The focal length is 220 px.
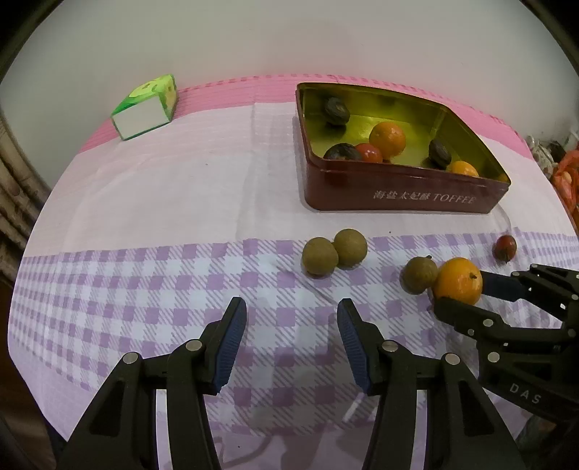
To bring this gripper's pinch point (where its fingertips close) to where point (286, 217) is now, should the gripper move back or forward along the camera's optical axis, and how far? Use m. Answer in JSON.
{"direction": "forward", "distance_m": 0.051}

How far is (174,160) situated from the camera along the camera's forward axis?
227mm

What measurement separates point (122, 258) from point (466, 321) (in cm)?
27.5

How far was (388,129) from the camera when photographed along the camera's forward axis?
19.1 cm

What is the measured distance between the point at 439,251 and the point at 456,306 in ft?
0.213

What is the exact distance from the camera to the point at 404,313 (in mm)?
139

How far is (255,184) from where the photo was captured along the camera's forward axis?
200mm

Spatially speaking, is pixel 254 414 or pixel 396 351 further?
pixel 254 414

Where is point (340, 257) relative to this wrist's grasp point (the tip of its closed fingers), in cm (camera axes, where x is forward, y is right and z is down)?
(1.8, 3.4, -2.6)

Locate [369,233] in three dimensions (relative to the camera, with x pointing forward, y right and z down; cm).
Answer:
(17.3, 6.4, -0.9)

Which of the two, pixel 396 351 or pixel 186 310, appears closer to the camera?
pixel 396 351

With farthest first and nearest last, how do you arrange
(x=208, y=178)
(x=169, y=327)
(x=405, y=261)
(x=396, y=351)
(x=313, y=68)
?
1. (x=313, y=68)
2. (x=208, y=178)
3. (x=405, y=261)
4. (x=169, y=327)
5. (x=396, y=351)

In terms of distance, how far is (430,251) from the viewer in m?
0.163

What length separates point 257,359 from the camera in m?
0.126

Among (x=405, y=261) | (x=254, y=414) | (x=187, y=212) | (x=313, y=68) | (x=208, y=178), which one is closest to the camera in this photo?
(x=254, y=414)

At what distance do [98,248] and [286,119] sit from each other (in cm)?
27.5

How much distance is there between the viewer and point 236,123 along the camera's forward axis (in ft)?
0.861

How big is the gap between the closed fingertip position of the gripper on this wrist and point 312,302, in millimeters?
21

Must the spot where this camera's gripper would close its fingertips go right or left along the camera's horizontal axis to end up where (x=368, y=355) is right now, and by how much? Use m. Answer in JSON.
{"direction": "right", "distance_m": 0.029}

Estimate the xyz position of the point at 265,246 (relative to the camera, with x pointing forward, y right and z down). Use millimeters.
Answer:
(166, -19, 2)

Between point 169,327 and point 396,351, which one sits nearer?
point 396,351

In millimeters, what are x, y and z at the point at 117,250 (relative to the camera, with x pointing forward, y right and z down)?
(165, -166, 6)

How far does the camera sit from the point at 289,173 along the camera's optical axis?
0.680 ft

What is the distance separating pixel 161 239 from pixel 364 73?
0.498 meters

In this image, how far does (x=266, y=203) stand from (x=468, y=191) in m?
0.192

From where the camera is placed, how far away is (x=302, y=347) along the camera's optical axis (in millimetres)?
130

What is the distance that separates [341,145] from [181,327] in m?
0.197
